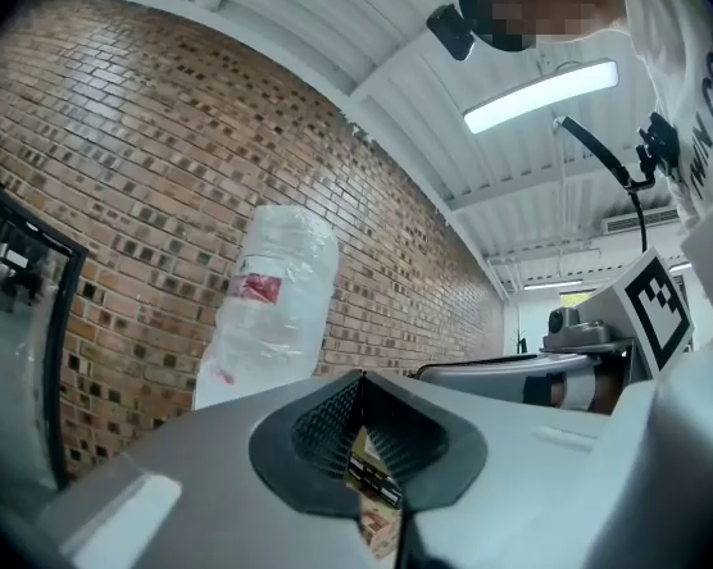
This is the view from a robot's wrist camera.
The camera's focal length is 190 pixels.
Figure out whether the spot at pixel (455,213) or the bottle at (266,304) is nearer the camera.
The bottle at (266,304).
Out of the spot at pixel (377,222) and the spot at pixel (249,212), which is closer in?
The spot at pixel (249,212).
Tell me the distance between the bottle at (266,304) and the spot at pixel (503,221). Round it.
Approx. 305 cm.
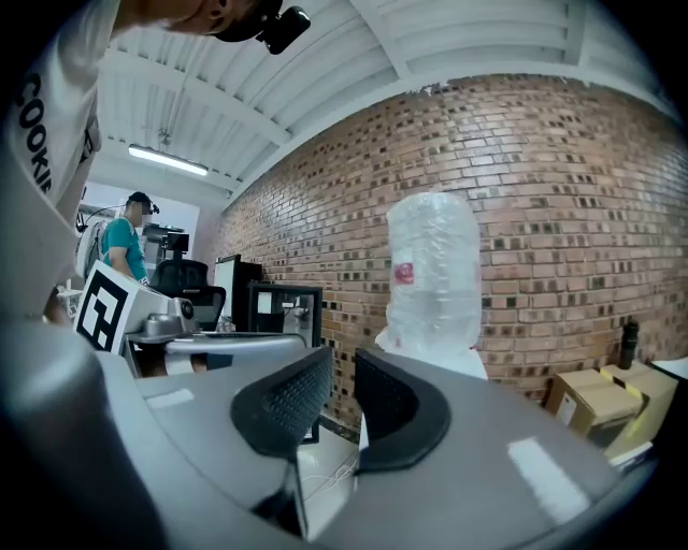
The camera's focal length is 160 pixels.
Figure out whether the spot at pixel (362,301) or the bottle at (432,268) is nearer the camera.
The bottle at (432,268).
Out of the spot at pixel (309,199) and the spot at pixel (312,326), which is closer in?
The spot at pixel (312,326).
Tell me the distance between the spot at pixel (440,259) and the spot at pixel (435,241). Round it.
Approx. 4 cm.
